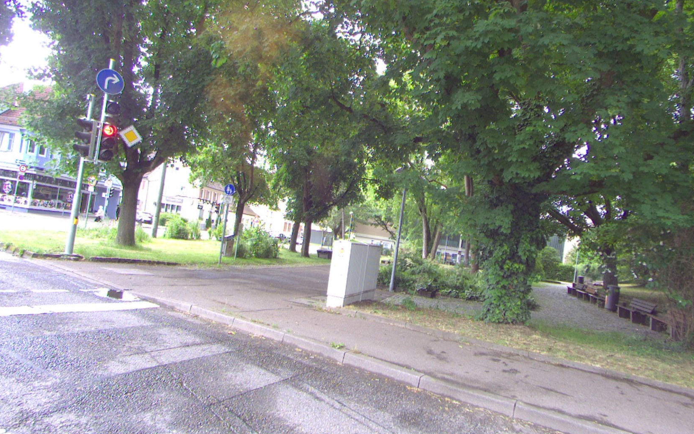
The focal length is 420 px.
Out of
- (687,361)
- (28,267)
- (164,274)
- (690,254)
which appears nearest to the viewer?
(690,254)

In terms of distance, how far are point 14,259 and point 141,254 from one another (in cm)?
447

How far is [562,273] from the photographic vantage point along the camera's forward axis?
51.1 metres

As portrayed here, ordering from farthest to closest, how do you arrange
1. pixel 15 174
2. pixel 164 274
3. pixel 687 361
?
pixel 15 174, pixel 164 274, pixel 687 361

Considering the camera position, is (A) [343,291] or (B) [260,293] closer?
(A) [343,291]

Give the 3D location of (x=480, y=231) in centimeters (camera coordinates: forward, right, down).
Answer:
(842, 277, 29)

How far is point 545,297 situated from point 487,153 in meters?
16.3

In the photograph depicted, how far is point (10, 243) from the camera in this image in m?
11.9

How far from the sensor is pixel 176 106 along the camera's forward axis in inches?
487

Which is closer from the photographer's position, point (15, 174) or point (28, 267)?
point (28, 267)

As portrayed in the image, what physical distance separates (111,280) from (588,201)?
9687 mm

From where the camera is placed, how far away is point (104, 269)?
33.1ft

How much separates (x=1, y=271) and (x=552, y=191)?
10170mm

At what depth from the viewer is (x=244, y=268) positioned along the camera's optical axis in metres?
16.0

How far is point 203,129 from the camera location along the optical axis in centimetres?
1452

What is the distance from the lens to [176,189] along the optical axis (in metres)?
60.2

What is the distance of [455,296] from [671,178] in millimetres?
9037

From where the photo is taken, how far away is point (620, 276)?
780 centimetres

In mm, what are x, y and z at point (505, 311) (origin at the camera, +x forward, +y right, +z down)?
(8216, 3226, 1851)

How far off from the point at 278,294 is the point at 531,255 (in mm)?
5676

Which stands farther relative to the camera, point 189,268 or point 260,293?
point 189,268

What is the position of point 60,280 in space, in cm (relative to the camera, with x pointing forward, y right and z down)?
(813, -538, 116)

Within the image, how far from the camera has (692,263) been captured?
730cm
